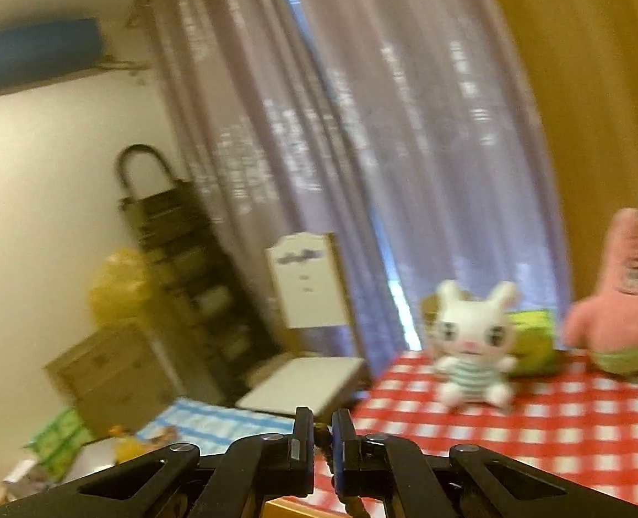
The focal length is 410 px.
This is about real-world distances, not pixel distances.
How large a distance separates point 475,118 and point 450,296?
1016mm

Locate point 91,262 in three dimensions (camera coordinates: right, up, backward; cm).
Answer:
(-113.4, 1.7, -184.8)

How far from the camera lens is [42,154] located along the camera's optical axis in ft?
5.668

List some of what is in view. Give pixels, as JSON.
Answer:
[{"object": "dark bead strand", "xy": [356, 514]}]

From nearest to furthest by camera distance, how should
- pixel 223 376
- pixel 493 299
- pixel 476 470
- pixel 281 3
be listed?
pixel 476 470, pixel 493 299, pixel 281 3, pixel 223 376

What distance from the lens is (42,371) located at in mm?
1533

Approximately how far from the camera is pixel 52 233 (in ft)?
5.617

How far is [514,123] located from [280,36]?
1.048 meters

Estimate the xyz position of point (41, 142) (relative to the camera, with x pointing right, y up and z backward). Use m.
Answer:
(-1.422, 0.659, -1.729)

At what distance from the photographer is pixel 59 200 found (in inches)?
69.55

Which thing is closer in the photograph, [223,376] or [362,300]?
[362,300]

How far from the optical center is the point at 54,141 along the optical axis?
1.788 metres

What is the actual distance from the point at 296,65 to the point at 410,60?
0.510 meters

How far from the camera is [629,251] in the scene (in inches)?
18.50

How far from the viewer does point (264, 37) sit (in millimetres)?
1709

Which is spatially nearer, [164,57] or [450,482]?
[450,482]

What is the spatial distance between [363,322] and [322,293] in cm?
32.4

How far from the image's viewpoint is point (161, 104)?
7.655 feet
